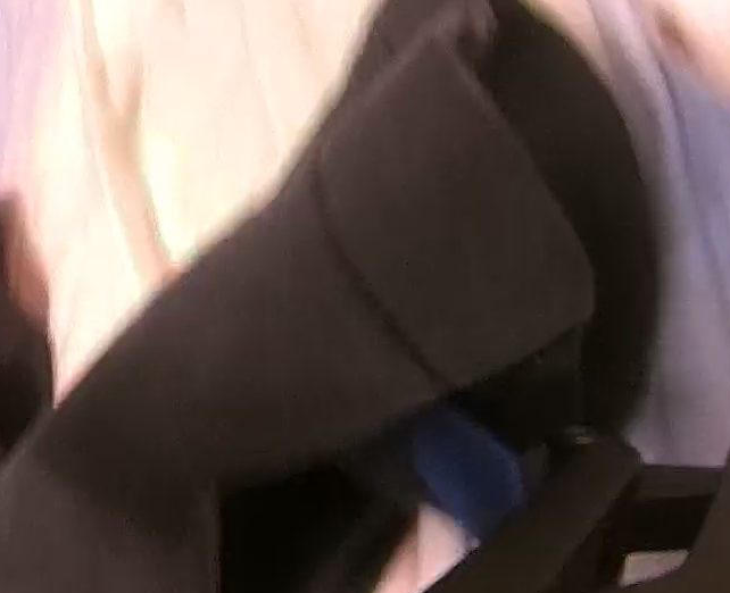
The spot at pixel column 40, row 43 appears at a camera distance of 44.0 centimeters.
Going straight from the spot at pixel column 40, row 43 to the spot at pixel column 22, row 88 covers 2.8 centimeters.
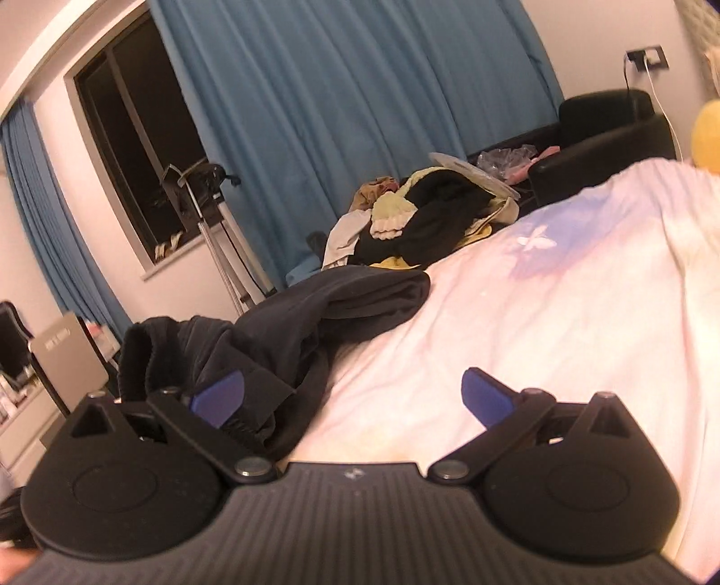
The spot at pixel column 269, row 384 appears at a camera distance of 32.0 centimeters.
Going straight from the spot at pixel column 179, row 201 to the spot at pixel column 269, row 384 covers 116.8 centimeters.
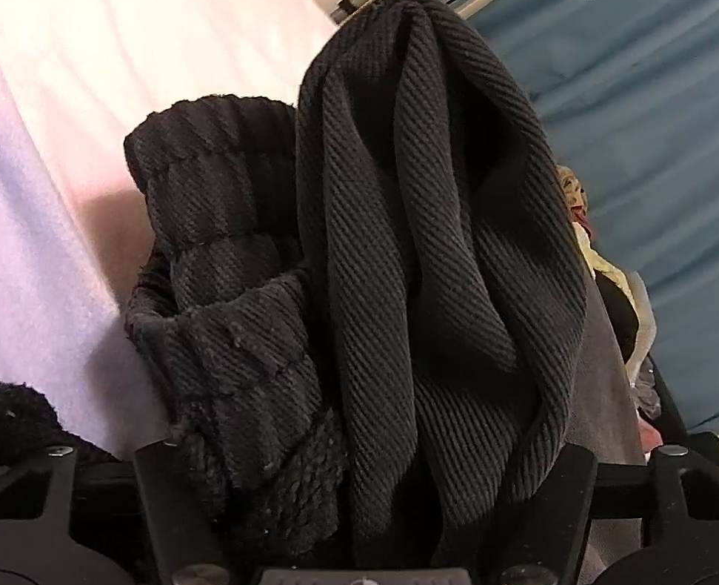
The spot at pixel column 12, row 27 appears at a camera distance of 14.7 centimeters.
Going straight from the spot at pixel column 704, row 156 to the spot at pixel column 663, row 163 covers 12.8 centimeters.
